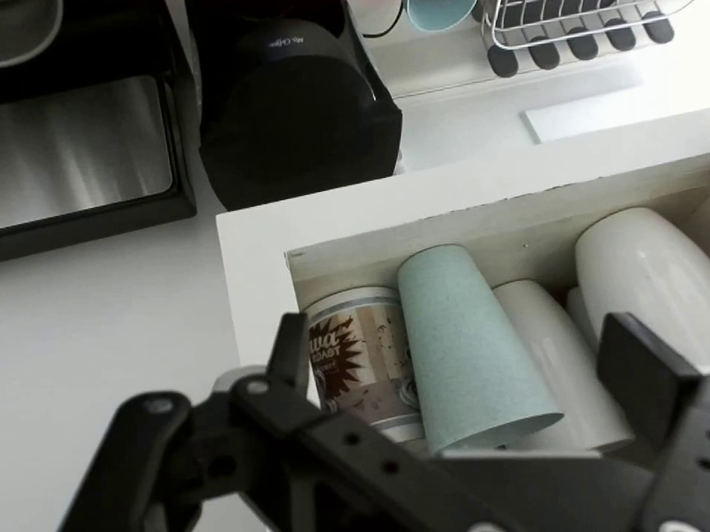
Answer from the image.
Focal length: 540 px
Of the two, the light blue cup seen at (475, 347) and the white mug seen at (560, 369), the one nearest the camera is the light blue cup.
The range from the camera to the top wall cabinet seen at (257, 274) is thirteen inches.
The surface at (530, 315) has a depth from the camera of eighteen inches.
The actual distance between the white mug seen at (560, 369) and the top wall cabinet seen at (257, 274) is close to ten inches.
The light blue cup seen at (475, 347) and the printed mug seen at (364, 355) sit about three inches from each other.
The distance from the camera to the surface at (699, 511) is three inches.
The distance between the camera and the printed mug seen at (364, 355) comes out to fifteen inches.
